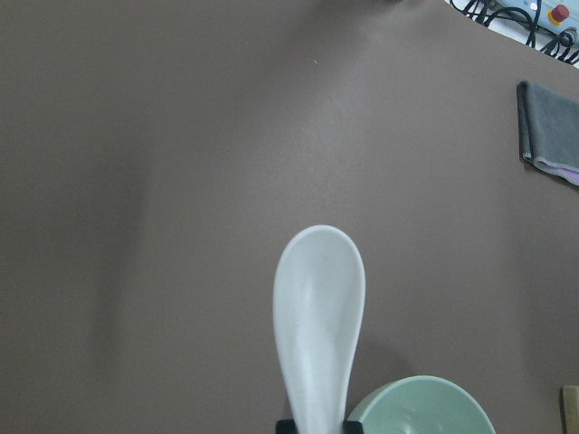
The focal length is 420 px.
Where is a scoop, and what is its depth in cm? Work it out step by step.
Position in the image: (320, 280)
Edges: (274, 327), (358, 332)
Apparent span = √((358 - 274)² + (332 - 327)²) = 84 px
Actual span ≈ 3.3 cm
Distance from the camera = focal length · actual span / apparent span = 420 · 3.3 / 84 = 16.5 cm
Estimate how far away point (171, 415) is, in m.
0.29
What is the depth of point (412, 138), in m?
0.45
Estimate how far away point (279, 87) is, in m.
0.41
